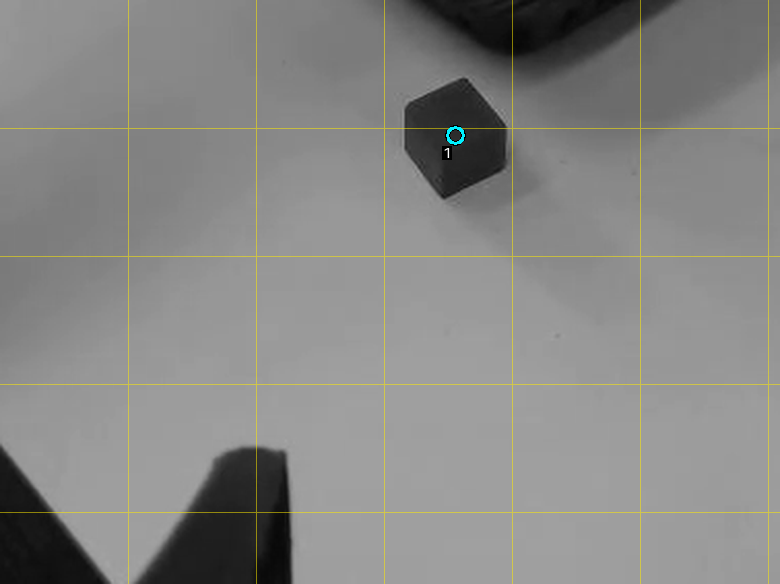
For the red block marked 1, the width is 38 millimetres.
